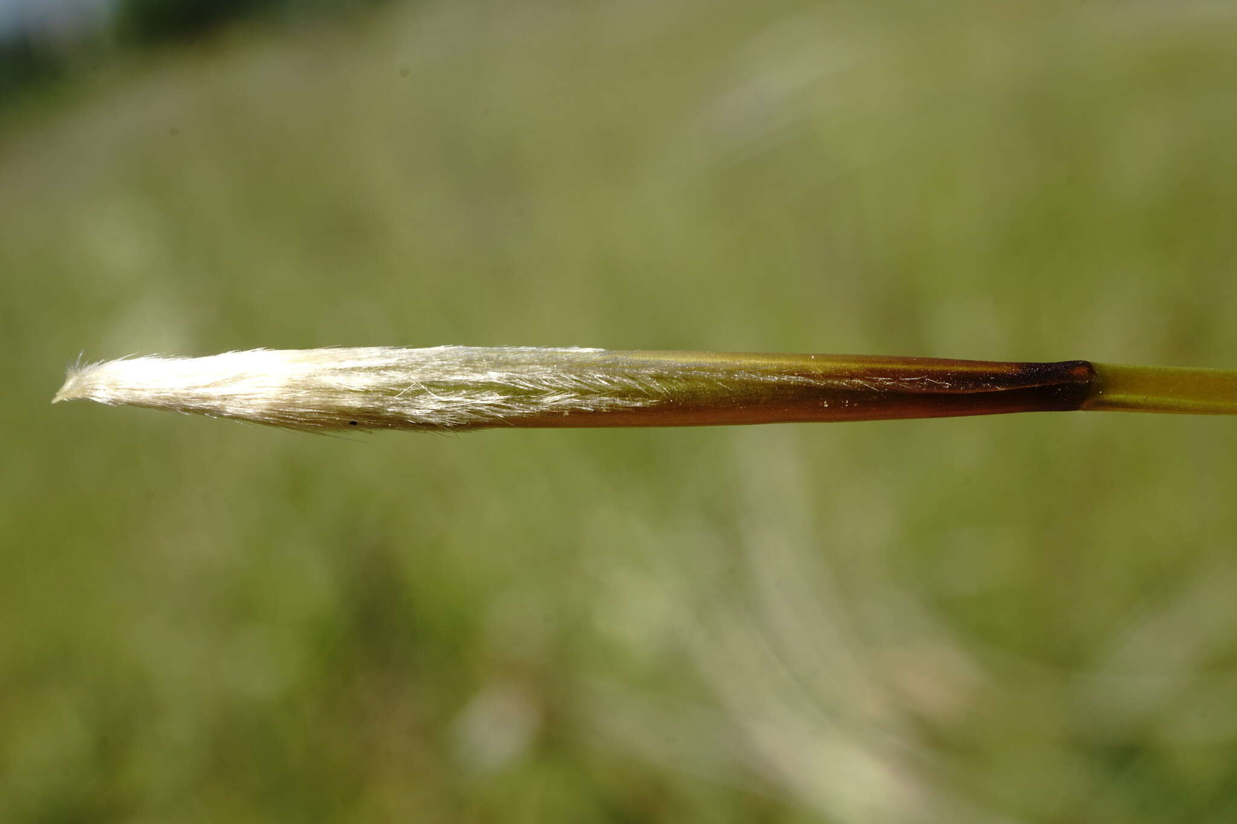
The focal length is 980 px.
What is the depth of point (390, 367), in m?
0.017
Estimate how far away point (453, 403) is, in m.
0.017
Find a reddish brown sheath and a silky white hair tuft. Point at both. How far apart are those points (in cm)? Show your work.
Reddish brown sheath: at (827, 390), depth ≈ 1.6 cm
Silky white hair tuft: at (394, 383), depth ≈ 1.7 cm
Gap across the image ≈ 0.7 cm
Depth gap = 1.7 - 1.6 = 0.1 cm
Straight-line distance = sqrt(gap across the image^2 + depth gap^2) = sqrt(0.7^2 + 0.1^2) = 0.7 cm
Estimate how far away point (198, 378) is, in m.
0.017
